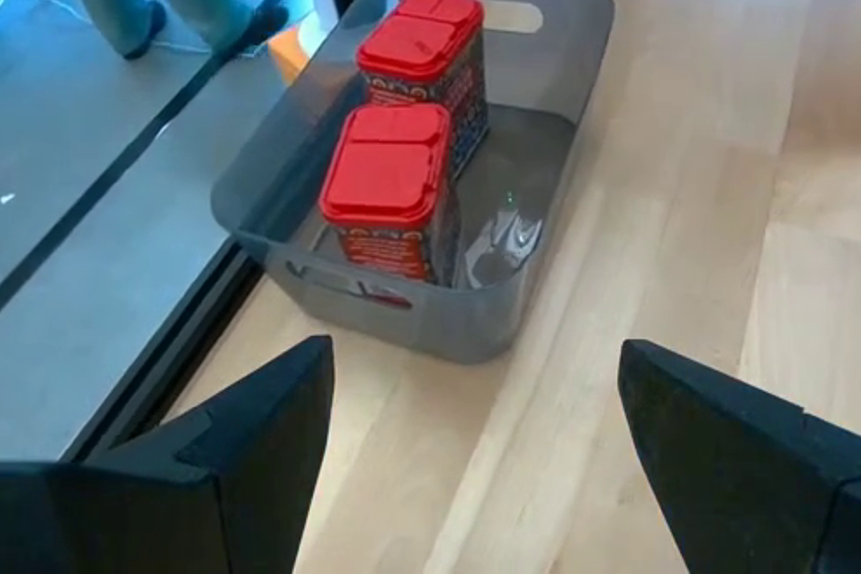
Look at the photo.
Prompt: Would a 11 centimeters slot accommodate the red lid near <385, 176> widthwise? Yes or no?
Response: Yes.

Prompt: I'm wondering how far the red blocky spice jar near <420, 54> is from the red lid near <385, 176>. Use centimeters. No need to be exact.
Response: Roughly 8 centimeters in a straight line.

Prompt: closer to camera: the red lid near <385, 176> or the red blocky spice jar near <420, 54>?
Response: Pretty sure it's the red lid.

